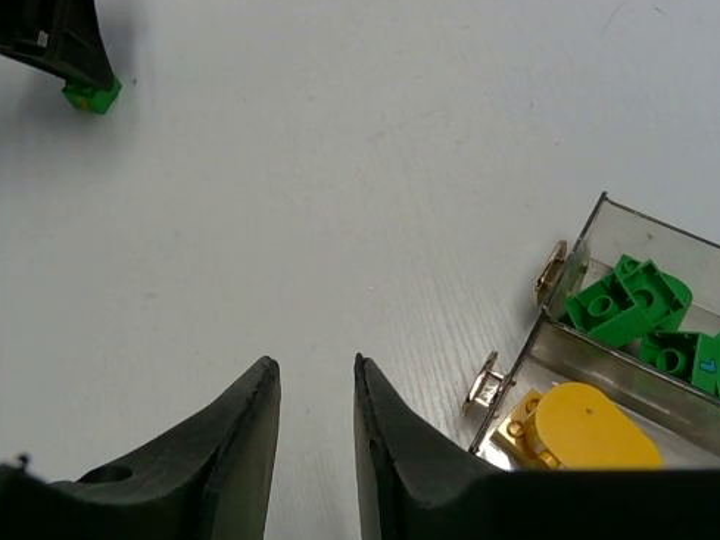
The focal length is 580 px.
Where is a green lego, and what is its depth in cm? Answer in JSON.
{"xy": [86, 99], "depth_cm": 45.4}
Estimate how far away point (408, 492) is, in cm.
6.6
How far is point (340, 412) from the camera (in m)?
0.348
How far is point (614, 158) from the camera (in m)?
0.388
